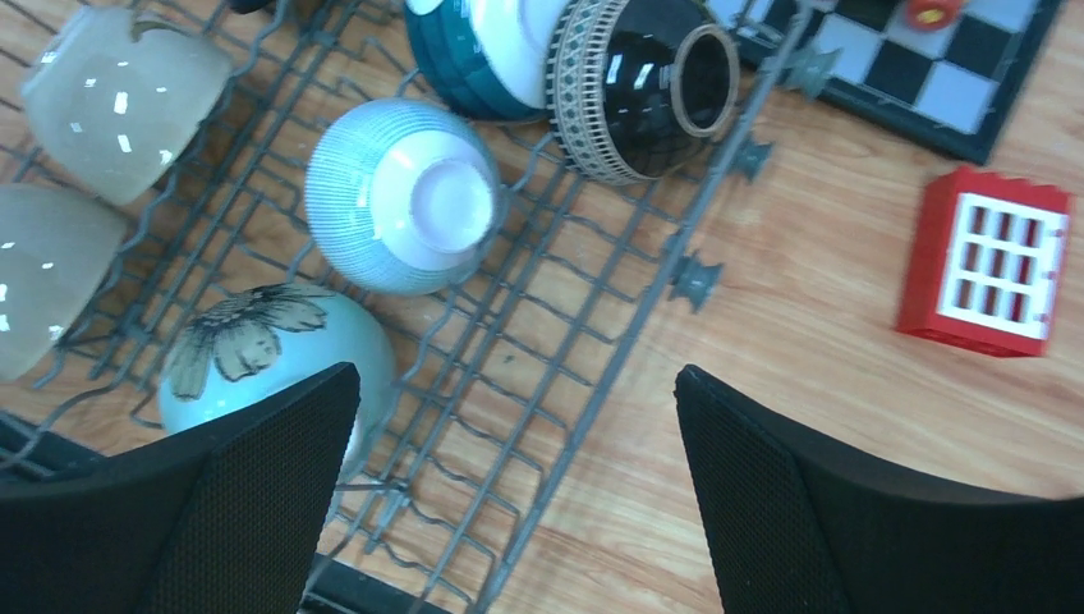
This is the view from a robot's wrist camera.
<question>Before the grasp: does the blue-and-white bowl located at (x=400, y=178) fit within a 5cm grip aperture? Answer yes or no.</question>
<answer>No.</answer>
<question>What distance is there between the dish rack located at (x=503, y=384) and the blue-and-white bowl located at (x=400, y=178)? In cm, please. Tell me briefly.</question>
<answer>approx 14.4cm</answer>
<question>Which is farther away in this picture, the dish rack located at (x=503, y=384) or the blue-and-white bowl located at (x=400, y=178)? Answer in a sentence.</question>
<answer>The dish rack is further away.</answer>
